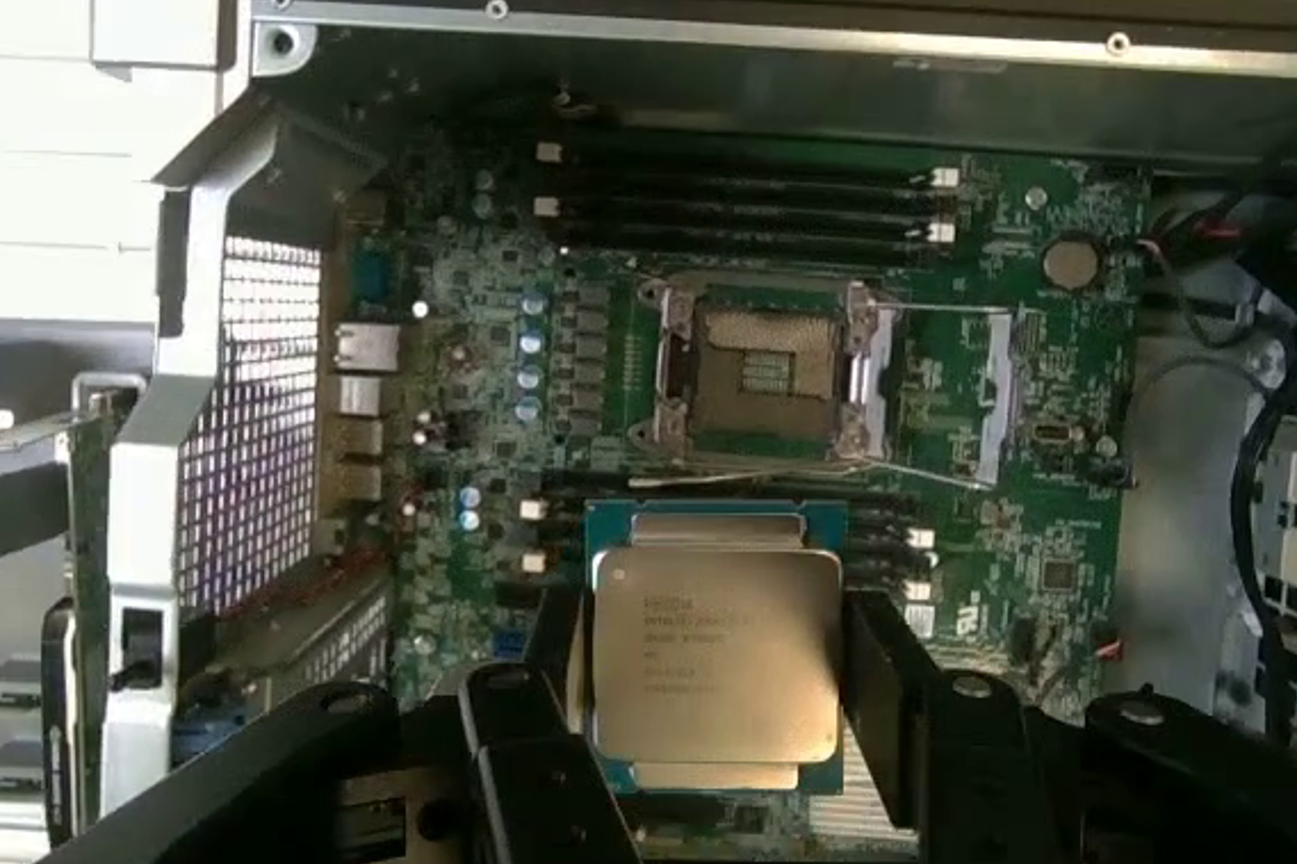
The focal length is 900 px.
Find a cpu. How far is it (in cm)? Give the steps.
Position in the image: (716, 655)
Edge pixels: (708, 788), (710, 501)
Size in pixels = sqrt((710 - 708)**2 + (788 - 501)**2) = 287 px
Physical size ~ 4.3 cm
Depth = focal length * physical size / size in pixels = 900 * 4.3 / 287 = 13.5 cm
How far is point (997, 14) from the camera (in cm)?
20.0
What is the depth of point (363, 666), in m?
0.334
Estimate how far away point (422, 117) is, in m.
0.350
